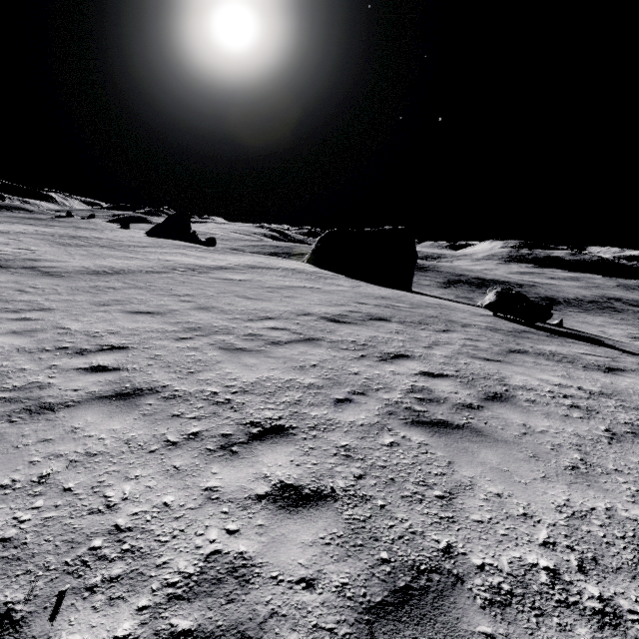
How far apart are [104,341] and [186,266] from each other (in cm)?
1483

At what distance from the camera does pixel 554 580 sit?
7.82ft

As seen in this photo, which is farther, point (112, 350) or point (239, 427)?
point (112, 350)

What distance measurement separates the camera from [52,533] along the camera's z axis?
7.77ft

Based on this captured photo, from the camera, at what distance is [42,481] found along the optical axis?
2840 mm

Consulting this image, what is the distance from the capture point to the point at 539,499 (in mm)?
3189

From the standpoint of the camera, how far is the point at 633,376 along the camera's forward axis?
7730mm

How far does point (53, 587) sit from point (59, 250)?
26871mm

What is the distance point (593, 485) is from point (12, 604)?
16.7 feet

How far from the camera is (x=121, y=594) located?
201cm

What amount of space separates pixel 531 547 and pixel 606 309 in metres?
85.8

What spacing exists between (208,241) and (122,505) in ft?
178

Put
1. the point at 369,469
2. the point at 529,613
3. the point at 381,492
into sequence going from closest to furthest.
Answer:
1. the point at 529,613
2. the point at 381,492
3. the point at 369,469

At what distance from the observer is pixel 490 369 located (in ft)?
22.6

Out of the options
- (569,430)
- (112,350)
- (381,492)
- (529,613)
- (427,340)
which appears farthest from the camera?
(427,340)

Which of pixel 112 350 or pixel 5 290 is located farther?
pixel 5 290

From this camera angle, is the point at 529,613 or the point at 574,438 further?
the point at 574,438

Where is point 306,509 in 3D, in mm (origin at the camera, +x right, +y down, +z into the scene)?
(-117, 1652, 2775)

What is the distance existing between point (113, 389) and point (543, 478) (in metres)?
5.56

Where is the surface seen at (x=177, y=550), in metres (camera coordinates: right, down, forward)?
(-1.03, 1.68, 2.32)

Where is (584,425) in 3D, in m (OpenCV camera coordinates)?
(3.99, 1.60, 4.81)

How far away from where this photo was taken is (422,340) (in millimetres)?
8711

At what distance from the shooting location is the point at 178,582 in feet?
6.90
